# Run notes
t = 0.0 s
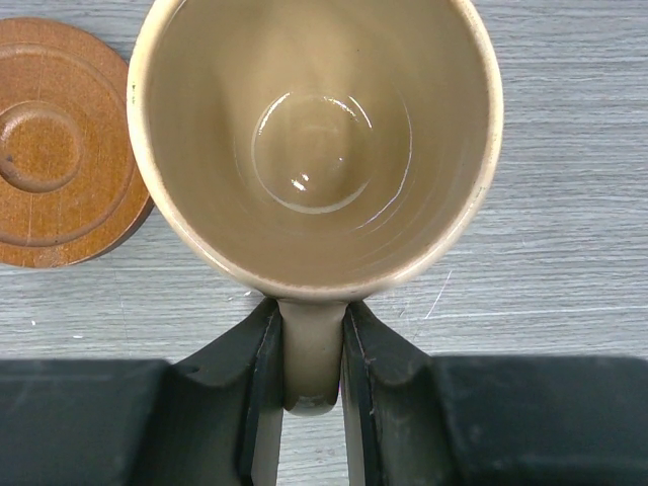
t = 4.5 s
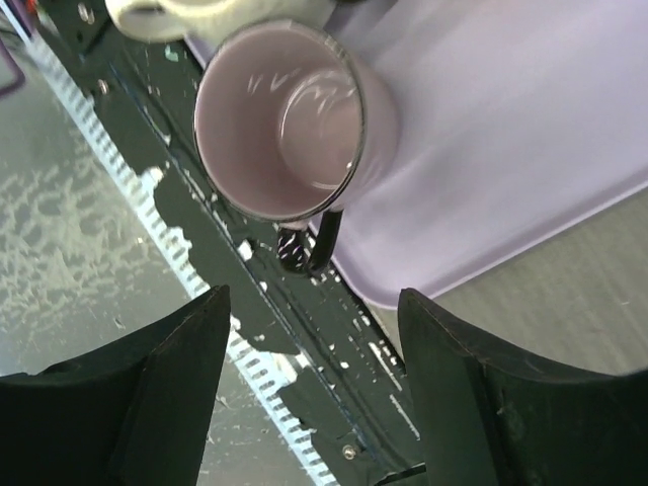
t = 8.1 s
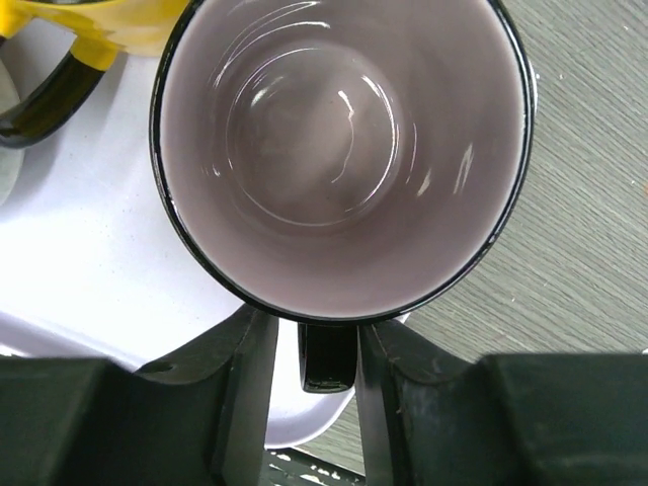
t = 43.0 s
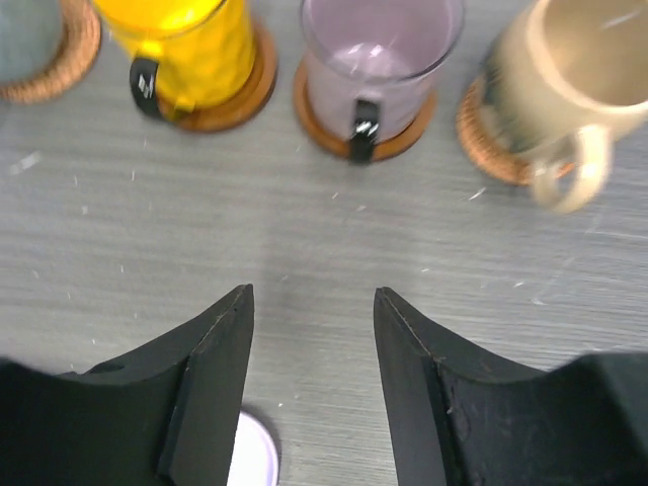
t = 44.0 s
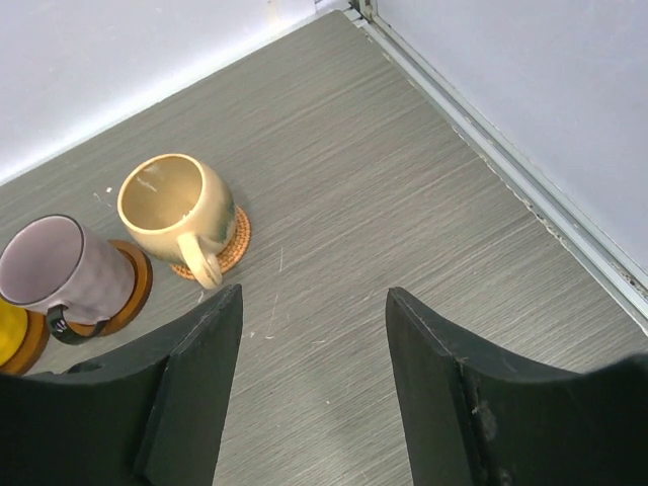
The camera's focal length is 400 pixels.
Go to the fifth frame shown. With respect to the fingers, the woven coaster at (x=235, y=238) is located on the left.
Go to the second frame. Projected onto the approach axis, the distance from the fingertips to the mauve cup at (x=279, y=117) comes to 5.8 inches.
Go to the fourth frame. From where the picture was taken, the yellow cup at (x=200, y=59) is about 9.5 inches away.
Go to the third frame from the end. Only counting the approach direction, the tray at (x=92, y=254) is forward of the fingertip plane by 1.1 inches.
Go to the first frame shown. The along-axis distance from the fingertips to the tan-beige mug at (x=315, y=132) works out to 2.3 inches.
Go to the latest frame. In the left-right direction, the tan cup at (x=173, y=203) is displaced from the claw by 5.8 inches to the left.
